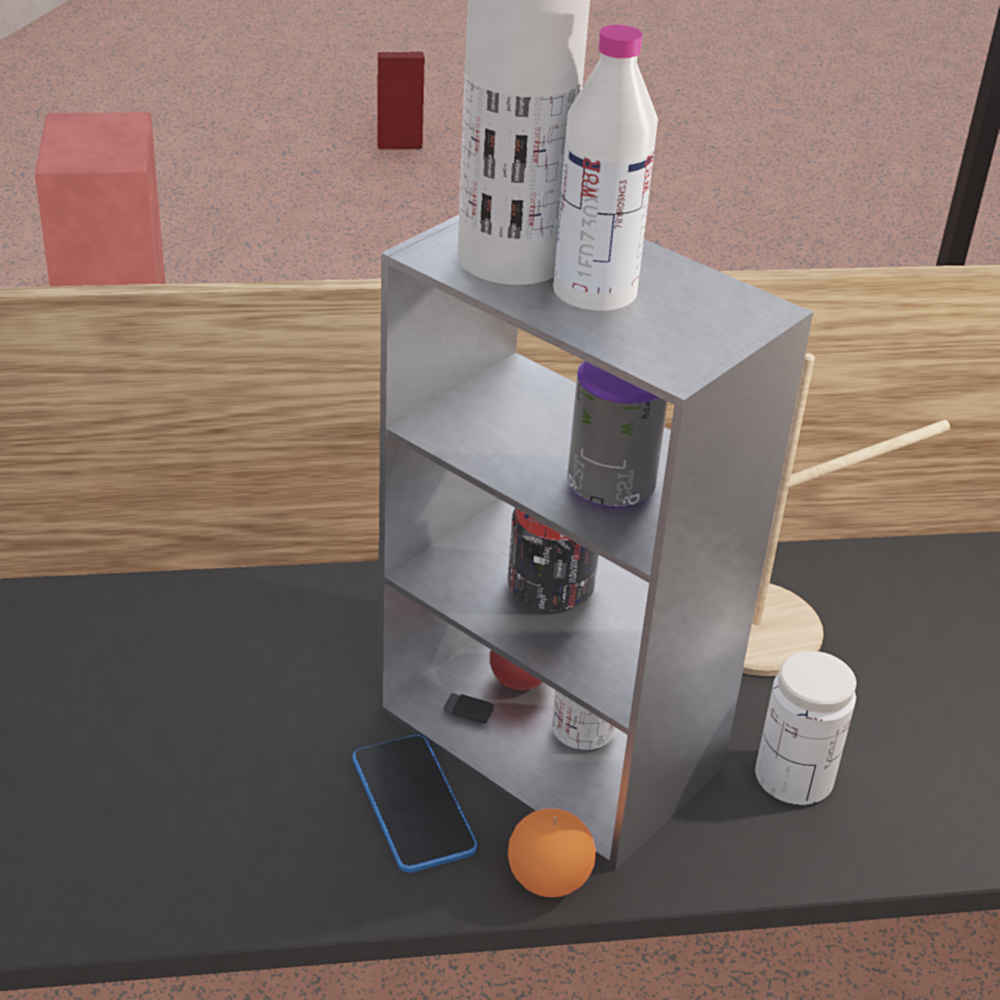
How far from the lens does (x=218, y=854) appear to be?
4.725 feet

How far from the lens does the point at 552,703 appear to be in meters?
1.604

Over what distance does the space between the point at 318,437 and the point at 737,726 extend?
0.600 metres

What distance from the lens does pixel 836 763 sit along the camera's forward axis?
4.927 ft

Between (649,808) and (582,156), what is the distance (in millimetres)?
601

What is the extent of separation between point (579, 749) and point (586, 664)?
17.7cm

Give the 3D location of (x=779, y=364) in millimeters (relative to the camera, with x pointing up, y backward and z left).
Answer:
(104, -1242, -215)

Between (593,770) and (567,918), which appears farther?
(593,770)

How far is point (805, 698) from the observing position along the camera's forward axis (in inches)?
56.83

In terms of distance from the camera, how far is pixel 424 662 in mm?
1613

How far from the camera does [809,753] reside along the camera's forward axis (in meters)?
1.475

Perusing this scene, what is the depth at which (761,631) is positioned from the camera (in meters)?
1.696

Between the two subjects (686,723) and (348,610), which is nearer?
(686,723)

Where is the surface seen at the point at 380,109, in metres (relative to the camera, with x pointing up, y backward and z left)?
(1.053, -4.348, 0.322)

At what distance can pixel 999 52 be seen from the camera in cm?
321.3

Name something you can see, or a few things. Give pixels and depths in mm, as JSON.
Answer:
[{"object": "phone", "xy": [414, 803], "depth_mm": 1489}, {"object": "bottle", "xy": [606, 179], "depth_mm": 1167}]

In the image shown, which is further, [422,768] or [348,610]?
[348,610]

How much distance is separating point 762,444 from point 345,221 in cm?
293.7
